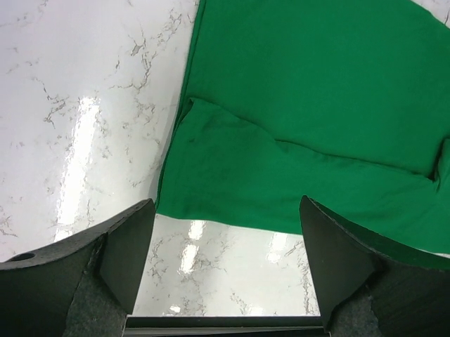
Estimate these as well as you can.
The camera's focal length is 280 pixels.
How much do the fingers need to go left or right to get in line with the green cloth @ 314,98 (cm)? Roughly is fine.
right 10 centimetres

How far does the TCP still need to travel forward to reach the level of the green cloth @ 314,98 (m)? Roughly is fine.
approximately 0.19 metres

